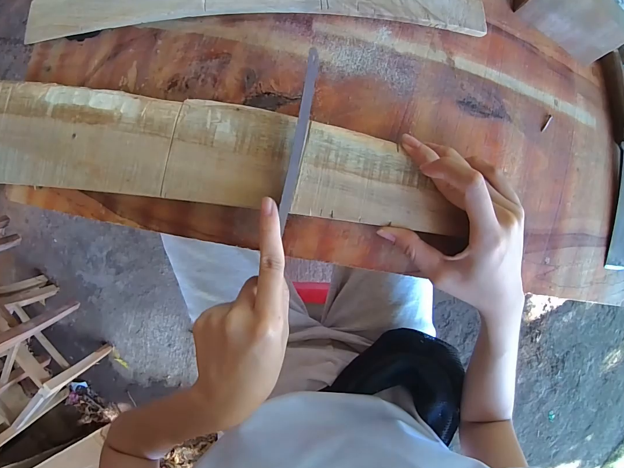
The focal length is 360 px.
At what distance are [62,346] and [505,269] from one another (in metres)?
1.537

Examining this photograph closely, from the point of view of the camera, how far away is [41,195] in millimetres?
279

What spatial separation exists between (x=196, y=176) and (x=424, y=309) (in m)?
0.392

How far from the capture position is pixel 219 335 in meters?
0.224

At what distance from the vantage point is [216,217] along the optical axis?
0.285m

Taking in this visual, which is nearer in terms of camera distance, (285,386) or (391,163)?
(391,163)

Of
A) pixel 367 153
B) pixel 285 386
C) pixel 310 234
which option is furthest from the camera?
pixel 285 386

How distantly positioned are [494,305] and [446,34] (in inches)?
9.47

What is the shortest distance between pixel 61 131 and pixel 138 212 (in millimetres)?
110

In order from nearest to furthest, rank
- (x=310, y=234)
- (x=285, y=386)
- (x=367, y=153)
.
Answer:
(x=367, y=153) → (x=310, y=234) → (x=285, y=386)

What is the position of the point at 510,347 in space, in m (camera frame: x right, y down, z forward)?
(0.198, 0.107, 0.293)

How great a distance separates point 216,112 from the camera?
0.257 metres

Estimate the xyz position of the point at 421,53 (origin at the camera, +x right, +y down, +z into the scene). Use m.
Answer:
(0.106, -0.160, 0.281)

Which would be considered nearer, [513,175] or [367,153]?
[367,153]

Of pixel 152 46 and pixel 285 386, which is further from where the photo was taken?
pixel 285 386

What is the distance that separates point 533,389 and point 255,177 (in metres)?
1.498

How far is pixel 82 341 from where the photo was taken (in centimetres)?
115.7

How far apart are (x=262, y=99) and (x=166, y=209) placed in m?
0.124

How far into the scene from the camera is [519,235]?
231 millimetres

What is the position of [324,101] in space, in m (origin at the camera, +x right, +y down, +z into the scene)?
(0.013, -0.109, 0.280)

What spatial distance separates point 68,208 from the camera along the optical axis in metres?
0.281

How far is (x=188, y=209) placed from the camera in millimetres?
284

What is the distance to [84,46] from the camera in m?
0.269
